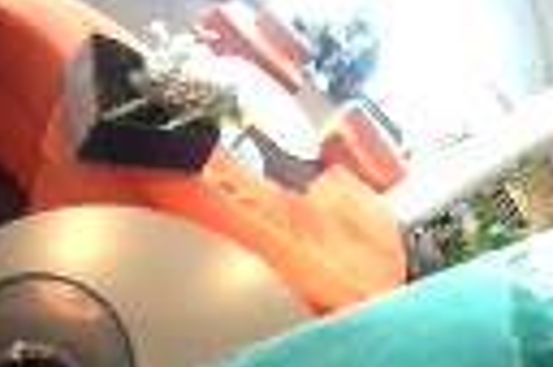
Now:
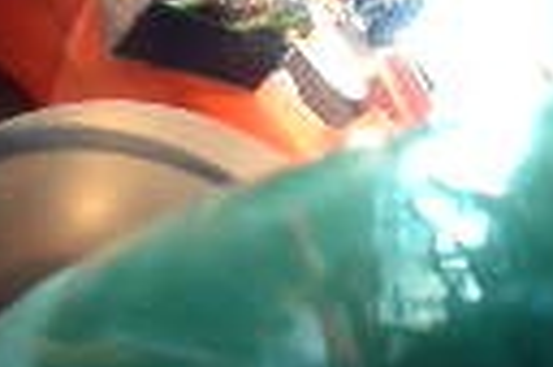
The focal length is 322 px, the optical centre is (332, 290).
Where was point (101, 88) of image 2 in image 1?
[71, 189]
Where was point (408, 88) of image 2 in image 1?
[367, 139]
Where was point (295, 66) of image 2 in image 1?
[249, 139]
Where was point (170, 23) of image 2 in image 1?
[117, 134]
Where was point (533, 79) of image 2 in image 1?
[490, 103]
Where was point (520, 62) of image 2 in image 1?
[476, 97]
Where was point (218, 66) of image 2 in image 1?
[163, 160]
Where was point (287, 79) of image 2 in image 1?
[252, 147]
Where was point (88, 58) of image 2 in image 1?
[60, 161]
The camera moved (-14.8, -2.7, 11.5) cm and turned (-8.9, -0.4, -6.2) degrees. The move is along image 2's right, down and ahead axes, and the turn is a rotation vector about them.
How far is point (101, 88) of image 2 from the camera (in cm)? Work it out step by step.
Same point in image 1: (71, 189)
Lens distortion: too large to triangulate
Depth ≈ 44.8 cm
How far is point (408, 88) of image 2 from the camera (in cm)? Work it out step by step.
Same point in image 1: (367, 139)
Lens distortion: too large to triangulate
Depth ≈ 280.0 cm
